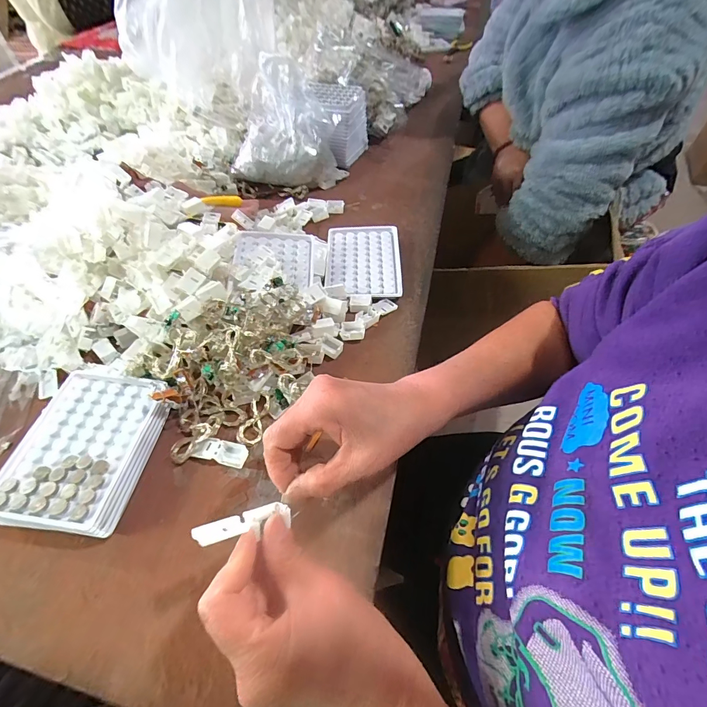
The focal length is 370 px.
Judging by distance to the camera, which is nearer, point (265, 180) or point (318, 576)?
point (318, 576)

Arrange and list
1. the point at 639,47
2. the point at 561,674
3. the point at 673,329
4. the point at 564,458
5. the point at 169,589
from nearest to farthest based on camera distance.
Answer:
the point at 561,674 → the point at 673,329 → the point at 564,458 → the point at 169,589 → the point at 639,47

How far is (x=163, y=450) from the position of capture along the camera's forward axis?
0.342m

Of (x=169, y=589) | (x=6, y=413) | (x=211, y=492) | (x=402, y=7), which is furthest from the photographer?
(x=402, y=7)

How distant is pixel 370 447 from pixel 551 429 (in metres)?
0.132

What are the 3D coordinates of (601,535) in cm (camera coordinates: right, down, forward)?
(12.5, 9.2, 18.8)

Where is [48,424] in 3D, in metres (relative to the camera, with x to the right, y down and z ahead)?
(-0.268, 0.062, 0.327)

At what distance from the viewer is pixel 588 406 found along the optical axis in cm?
22.9

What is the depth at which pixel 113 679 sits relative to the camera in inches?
9.59

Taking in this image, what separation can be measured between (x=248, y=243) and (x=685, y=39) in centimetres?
69.9

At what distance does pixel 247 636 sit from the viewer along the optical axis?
0.176m

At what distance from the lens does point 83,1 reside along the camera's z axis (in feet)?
4.041

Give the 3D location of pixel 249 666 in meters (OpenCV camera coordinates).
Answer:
(-0.048, 0.143, 0.170)

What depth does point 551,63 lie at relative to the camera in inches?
25.04

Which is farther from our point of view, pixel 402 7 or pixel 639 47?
pixel 402 7

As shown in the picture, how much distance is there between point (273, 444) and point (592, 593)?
179 mm

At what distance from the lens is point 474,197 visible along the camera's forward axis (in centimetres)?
85.7

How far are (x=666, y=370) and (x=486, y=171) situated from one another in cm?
85.2

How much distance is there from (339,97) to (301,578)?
67.6cm

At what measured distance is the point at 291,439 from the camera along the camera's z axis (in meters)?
0.231

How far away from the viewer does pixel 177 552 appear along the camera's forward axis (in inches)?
11.44

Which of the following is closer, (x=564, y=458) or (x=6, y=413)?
(x=564, y=458)

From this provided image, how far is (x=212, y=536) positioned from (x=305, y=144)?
1.791 feet
